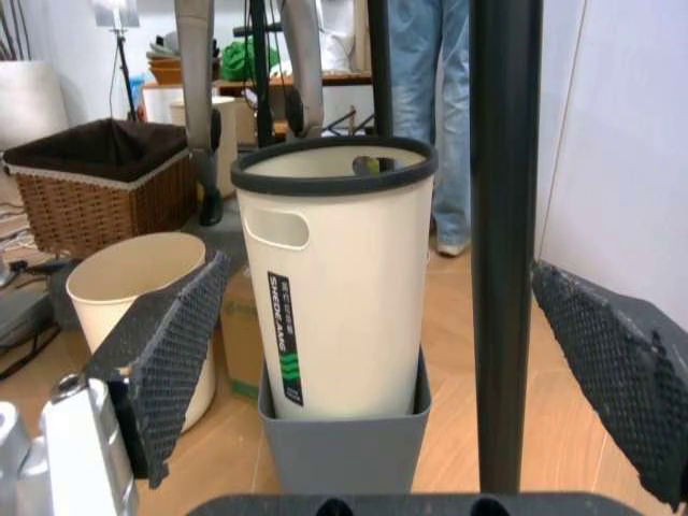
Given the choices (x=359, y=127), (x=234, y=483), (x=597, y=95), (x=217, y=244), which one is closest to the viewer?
(x=234, y=483)

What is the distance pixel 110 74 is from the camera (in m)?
2.341

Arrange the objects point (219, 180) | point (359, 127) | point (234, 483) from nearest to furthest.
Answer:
point (234, 483)
point (219, 180)
point (359, 127)

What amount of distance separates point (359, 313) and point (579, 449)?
1.796ft

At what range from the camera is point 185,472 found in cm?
60.4

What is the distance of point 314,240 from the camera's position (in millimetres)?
298

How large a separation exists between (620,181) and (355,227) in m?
0.792

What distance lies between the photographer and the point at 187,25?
0.843 metres

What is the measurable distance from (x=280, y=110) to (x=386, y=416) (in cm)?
200.4

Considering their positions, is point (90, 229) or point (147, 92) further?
point (147, 92)

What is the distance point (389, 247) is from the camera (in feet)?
1.017

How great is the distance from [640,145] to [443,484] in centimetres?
66.9

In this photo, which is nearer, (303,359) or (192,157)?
(303,359)

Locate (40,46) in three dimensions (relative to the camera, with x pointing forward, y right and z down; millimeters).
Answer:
(2279, -1981, -1046)

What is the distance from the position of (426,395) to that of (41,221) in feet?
3.341

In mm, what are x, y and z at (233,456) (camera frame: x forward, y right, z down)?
(628, -194, 268)

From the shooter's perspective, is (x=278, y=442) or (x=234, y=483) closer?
(x=278, y=442)

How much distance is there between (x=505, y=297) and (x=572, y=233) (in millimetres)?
830

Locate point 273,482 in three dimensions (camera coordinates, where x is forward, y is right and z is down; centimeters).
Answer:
(59.4, -11.5, 28.7)

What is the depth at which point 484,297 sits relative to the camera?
10.60 inches

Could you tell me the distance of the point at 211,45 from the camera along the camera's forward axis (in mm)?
889

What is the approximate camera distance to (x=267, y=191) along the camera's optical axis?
296 mm

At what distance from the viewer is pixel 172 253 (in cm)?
71.5
